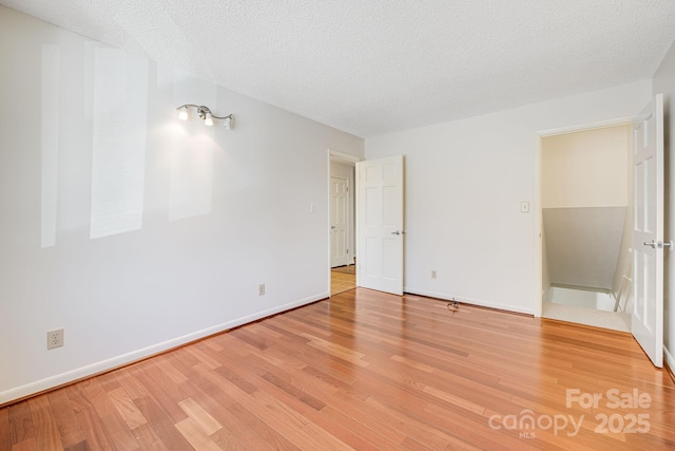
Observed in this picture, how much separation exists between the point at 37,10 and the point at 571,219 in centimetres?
563

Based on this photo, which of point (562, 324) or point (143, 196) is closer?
point (143, 196)

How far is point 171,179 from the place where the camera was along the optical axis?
241 cm

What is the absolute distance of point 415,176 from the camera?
4023 millimetres

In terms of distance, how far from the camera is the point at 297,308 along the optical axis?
3.48 meters

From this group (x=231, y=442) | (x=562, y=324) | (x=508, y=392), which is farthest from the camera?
(x=562, y=324)

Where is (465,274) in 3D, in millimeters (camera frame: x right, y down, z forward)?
(1623, 614, 3607)

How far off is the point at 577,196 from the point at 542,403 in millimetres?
3131

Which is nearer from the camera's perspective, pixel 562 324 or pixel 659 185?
pixel 659 185

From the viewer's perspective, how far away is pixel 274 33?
1.91 m

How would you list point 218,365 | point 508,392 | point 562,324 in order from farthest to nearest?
point 562,324 → point 218,365 → point 508,392

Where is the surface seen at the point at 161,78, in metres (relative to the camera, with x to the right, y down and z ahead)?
(-1.43, -1.20, 2.33)

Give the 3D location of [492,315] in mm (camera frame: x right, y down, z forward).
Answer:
(1735, 1007, 3199)

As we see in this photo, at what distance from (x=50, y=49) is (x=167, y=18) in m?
0.80

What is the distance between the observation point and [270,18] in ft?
5.81

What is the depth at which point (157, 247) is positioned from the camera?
2.33 m

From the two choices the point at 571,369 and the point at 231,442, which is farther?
the point at 571,369

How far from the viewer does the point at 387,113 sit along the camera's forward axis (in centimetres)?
343

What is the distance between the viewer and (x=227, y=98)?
9.09ft

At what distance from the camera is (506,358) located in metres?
2.22

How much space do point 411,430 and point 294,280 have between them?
88.1 inches

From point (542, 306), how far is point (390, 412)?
273 cm

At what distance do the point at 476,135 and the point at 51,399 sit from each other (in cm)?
446
